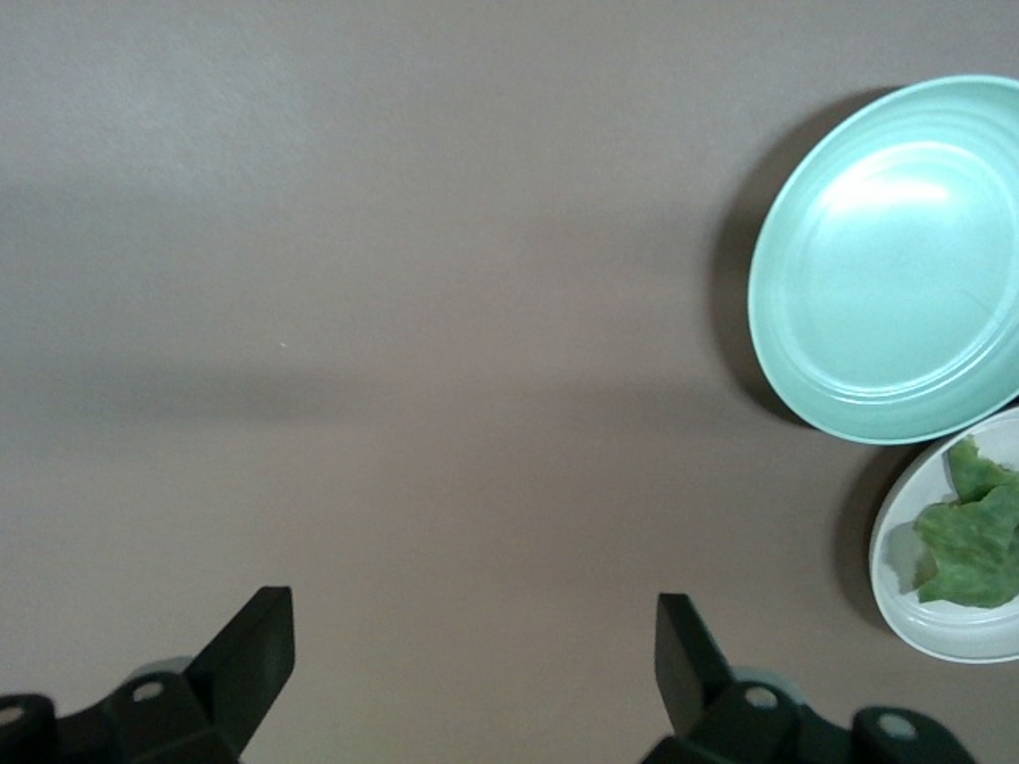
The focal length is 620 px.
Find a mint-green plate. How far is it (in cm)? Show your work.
Location: (892, 271)
Opposite edges: (882, 97), (882, 444)
Apparent span = 444 - 97 = 347 px
Physical span ≈ 19.3 cm
Depth = focal length · physical span / apparent span = 620 · 19.3 / 347 = 34.5 cm
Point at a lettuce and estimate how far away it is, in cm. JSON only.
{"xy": [972, 540], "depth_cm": 40.0}
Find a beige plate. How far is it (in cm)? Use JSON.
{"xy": [941, 629], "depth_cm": 42.9}
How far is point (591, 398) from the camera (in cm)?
37.4
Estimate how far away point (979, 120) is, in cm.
32.2
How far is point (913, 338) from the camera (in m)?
0.36
